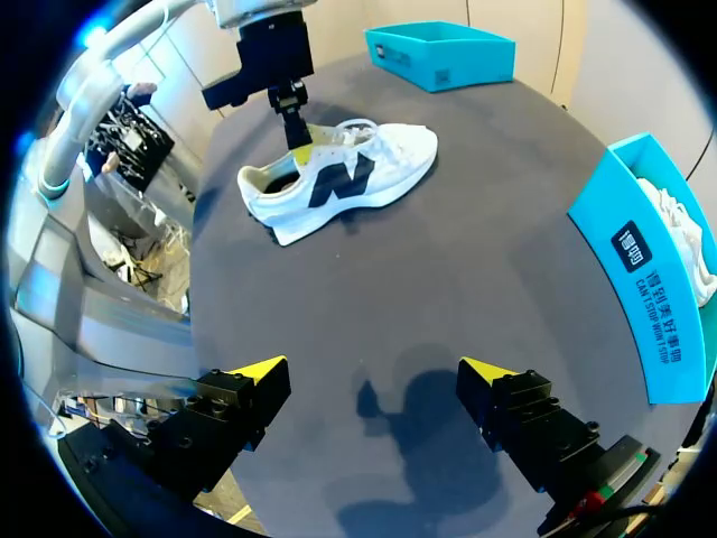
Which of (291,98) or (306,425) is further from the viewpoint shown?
(306,425)

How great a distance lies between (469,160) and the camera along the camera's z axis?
32.7 cm

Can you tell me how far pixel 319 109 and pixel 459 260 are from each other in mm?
515

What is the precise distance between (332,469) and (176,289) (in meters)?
2.009

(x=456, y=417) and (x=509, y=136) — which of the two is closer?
(x=456, y=417)

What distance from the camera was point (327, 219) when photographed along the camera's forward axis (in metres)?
0.322

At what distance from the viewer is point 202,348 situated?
0.306 m

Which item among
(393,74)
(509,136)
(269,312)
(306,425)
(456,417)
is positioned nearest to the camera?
(456,417)

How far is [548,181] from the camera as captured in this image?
287 millimetres

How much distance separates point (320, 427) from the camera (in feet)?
0.770

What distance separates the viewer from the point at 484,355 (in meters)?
0.230

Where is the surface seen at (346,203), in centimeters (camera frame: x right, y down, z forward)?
(-3.8, -9.9, 31.2)

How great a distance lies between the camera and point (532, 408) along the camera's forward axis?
6.2cm

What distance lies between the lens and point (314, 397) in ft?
0.821

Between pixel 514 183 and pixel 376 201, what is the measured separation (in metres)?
0.217

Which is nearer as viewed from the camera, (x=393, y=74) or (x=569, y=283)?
(x=569, y=283)

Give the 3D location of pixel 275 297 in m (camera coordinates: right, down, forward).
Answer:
(-0.139, 0.031, 0.308)

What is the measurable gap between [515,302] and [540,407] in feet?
0.689

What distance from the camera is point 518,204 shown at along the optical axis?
28.4 centimetres

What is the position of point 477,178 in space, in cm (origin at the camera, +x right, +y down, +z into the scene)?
(15.7, -14.7, 31.2)

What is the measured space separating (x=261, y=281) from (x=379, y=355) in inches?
8.00

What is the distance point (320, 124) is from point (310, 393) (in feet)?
1.711

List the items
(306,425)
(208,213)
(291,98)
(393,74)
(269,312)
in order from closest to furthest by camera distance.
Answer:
(291,98), (306,425), (269,312), (208,213), (393,74)
